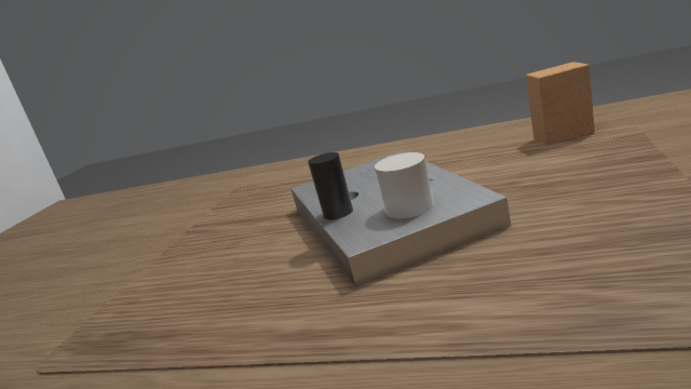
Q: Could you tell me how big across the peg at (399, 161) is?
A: 3.5 centimetres
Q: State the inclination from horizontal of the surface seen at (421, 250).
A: 90 degrees
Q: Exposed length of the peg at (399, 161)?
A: 3.6 centimetres
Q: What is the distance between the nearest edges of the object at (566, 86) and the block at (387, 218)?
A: 11.7 centimetres
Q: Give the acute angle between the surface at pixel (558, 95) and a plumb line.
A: 0 degrees
